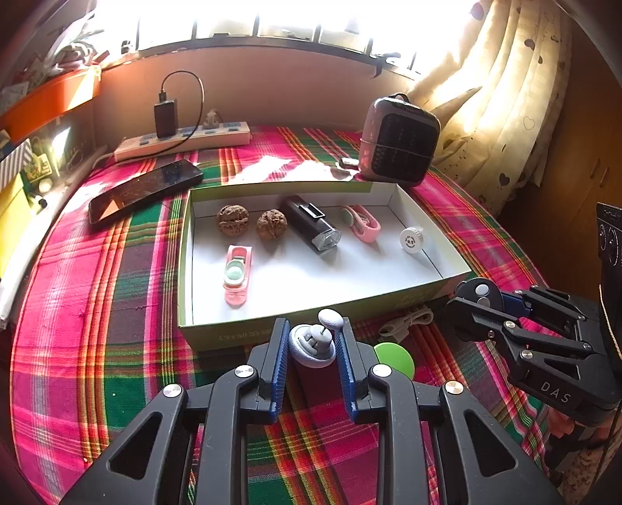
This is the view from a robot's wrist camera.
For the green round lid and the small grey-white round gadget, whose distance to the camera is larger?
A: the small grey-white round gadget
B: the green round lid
B
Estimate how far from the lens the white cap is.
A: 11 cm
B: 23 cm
B
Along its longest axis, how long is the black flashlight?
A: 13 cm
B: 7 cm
B
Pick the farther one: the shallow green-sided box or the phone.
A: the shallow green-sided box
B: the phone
B
